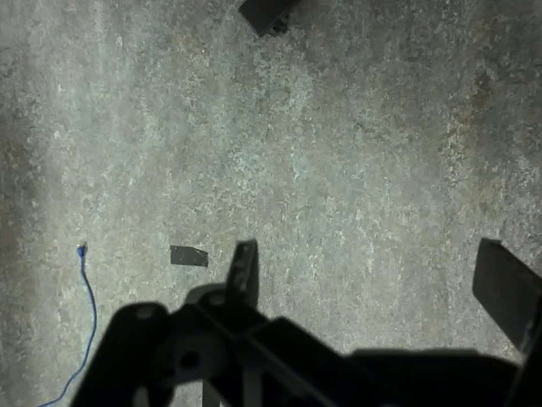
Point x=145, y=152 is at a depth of 40 inches.
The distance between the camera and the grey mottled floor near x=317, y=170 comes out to 37 inches.
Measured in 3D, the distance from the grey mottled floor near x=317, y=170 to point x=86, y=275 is 27 inches.
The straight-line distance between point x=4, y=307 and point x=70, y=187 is 17 inches.
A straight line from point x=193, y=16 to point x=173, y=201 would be 17 inches long.
